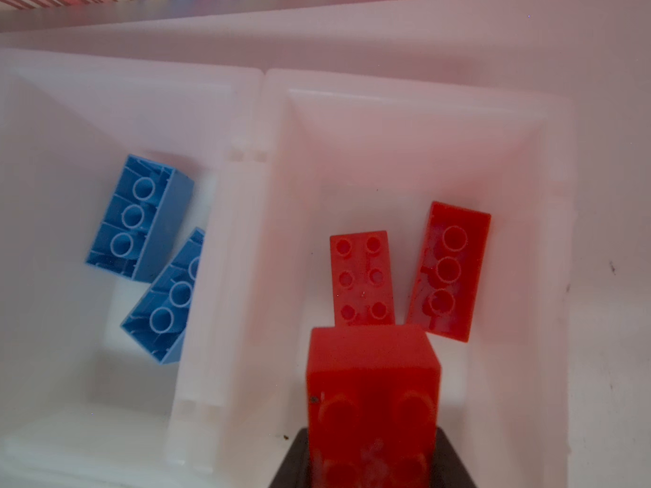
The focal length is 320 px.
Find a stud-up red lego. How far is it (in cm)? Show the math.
Location: (374, 370)
Edges: (308, 437), (435, 437)
Apparent size = 435 - 308 = 127 px
Real size: about 2.9 cm
Distance = focal length * real size / apparent size = 320 * 2.9 / 127 = 7.3 cm
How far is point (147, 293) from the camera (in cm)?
17.0
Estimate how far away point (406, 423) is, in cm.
7.1
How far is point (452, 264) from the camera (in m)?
0.166
